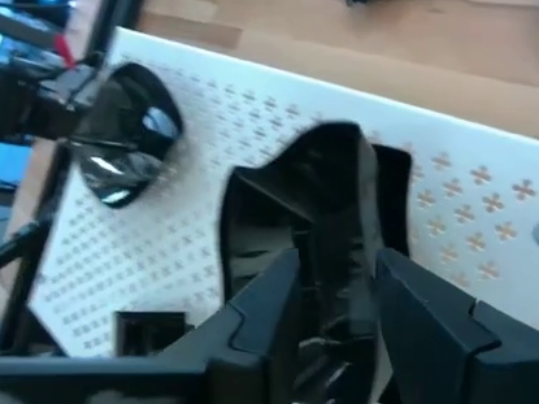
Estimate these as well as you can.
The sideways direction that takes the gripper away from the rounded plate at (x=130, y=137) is right.
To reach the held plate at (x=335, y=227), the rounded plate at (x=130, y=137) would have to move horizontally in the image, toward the right.
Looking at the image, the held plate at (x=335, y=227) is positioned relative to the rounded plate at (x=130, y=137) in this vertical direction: down.
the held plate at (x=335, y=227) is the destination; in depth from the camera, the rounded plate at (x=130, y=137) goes closer
